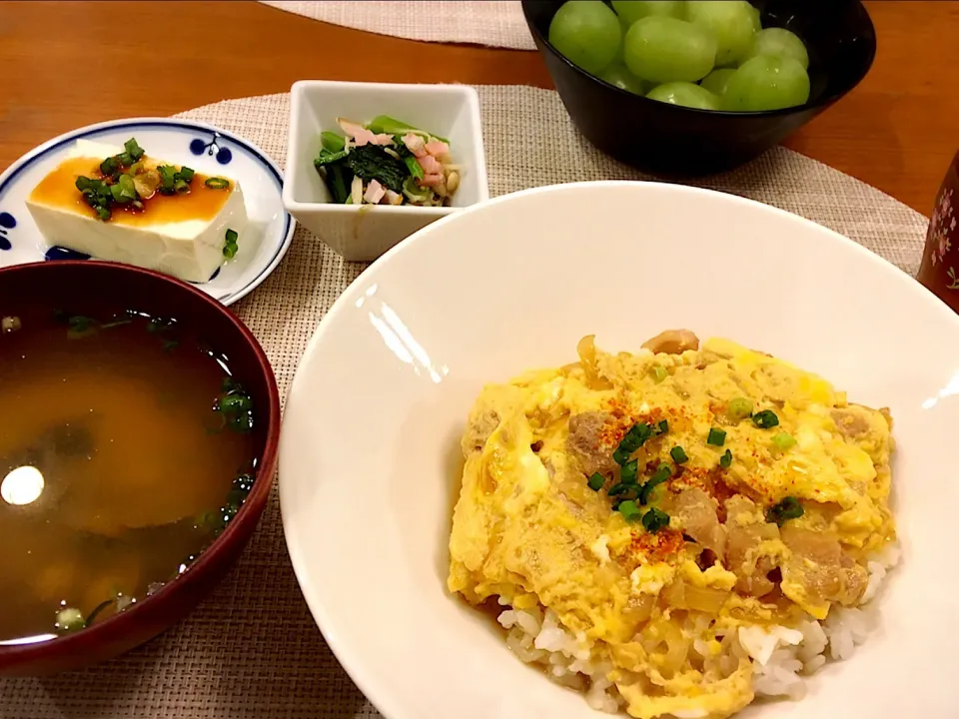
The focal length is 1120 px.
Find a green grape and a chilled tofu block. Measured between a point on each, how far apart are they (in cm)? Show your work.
Green grape: pixel (668, 50), depth: about 43.4 cm
Chilled tofu block: pixel (142, 220), depth: about 39.6 cm
Gap in the image plane: about 20.5 cm
Depth gap = 43.4 - 39.6 = 3.8 cm
Distance = sqrt(gap in the image plane^2 + depth gap^2) = sqrt(20.5^2 + 3.8^2) = 20.8 cm
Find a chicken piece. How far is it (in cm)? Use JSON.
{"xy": [819, 571], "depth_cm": 31.5}
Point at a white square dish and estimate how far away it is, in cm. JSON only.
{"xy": [363, 108], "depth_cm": 44.3}
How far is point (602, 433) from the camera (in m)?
0.330
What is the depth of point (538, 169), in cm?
47.1
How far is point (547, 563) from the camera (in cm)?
31.4
